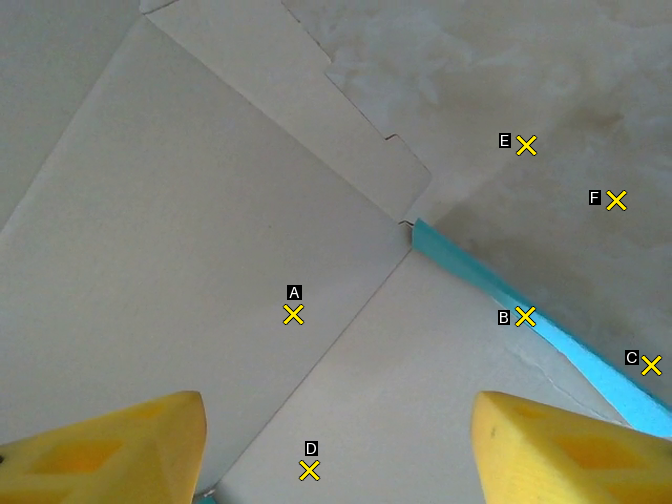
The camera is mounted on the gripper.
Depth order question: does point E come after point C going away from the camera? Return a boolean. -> True
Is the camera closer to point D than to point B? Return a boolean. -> False
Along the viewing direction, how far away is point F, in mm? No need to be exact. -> Approx. 185 mm
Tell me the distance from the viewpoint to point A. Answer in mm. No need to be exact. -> Approx. 185 mm
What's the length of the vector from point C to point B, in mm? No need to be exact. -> Approx. 53 mm
